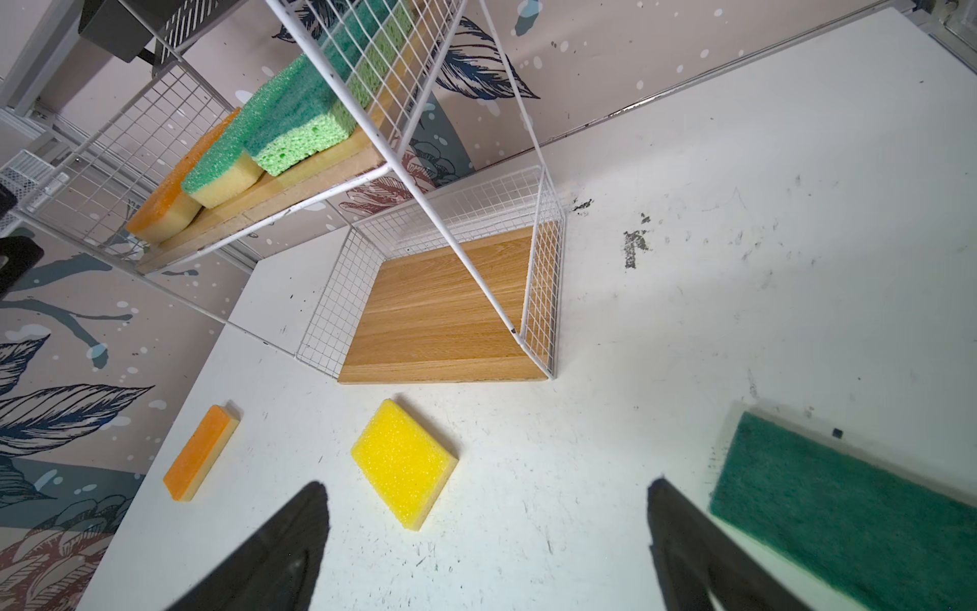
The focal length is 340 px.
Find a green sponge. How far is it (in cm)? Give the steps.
Position in the image: (880, 535)
Endpoints: (829, 583), (877, 468)
Apparent size = √((877 - 829)² + (583 - 468)²) = 125 px
True size ≈ 6.6 cm
Distance = focal length × true size / apparent size = 340 × 6.6 / 125 = 18.0 cm
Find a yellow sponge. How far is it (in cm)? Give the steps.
Position in the image: (405, 463)
Endpoints: (377, 492), (429, 434)
Apparent size = √((429 - 377)² + (492 - 434)²) = 78 px
True size ≈ 7.3 cm
Distance = focal length × true size / apparent size = 340 × 7.3 / 78 = 31.8 cm
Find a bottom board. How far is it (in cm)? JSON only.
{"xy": [432, 334], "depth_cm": 41.7}
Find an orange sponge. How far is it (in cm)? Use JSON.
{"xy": [184, 476], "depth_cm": 50.5}
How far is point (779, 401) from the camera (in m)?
0.245
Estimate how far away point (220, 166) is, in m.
0.212
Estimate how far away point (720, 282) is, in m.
0.304
